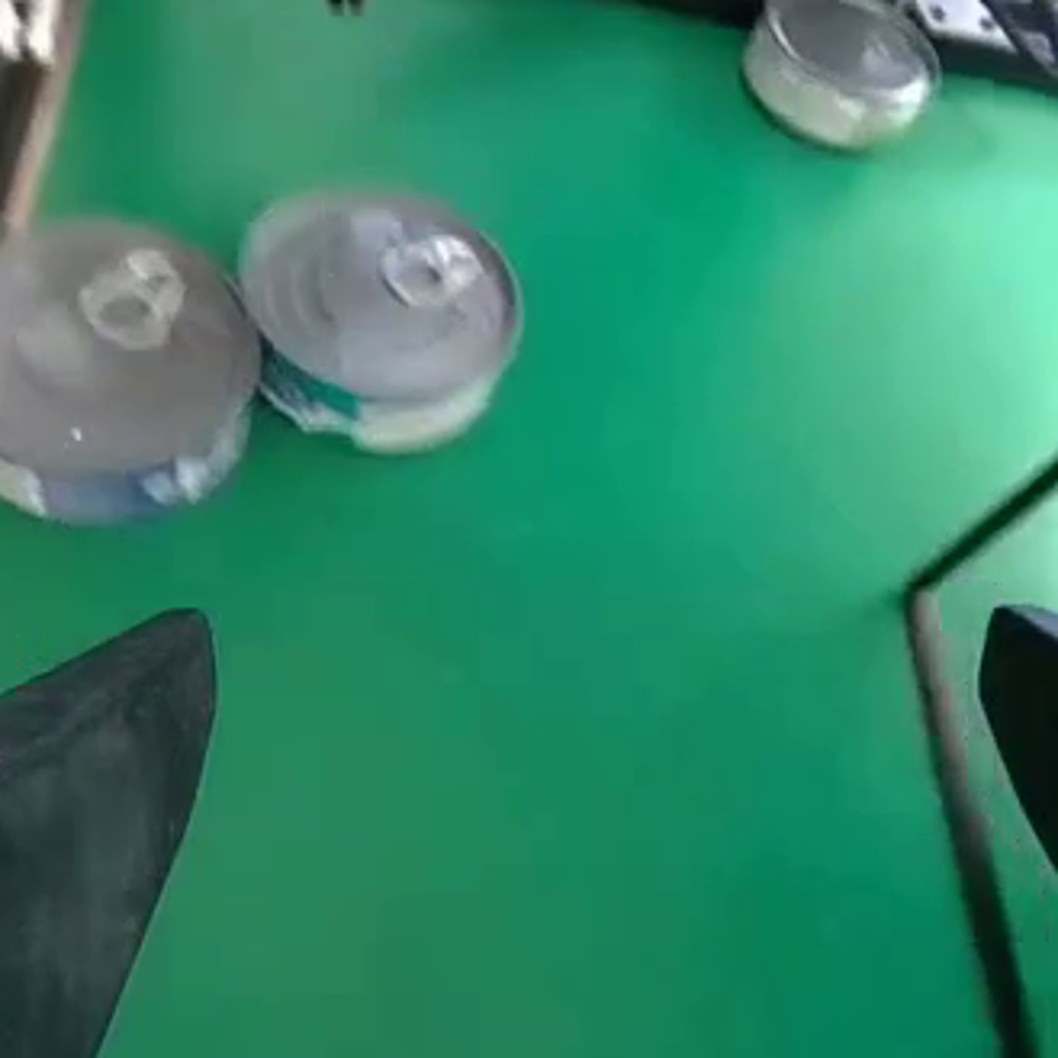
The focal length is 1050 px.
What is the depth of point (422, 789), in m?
0.277
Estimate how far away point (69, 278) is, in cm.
29.4
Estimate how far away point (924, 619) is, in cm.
34.9
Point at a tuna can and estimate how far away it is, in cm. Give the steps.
Location: (85, 329)
Endpoints: (63, 225), (119, 518)
Span in pixels = √((119 − 63)² + (518 − 225)²) = 298 px
True span ≈ 8.7 cm
Depth = focal length × true span / span in pixels = 1050 × 8.7 / 298 = 30.7 cm
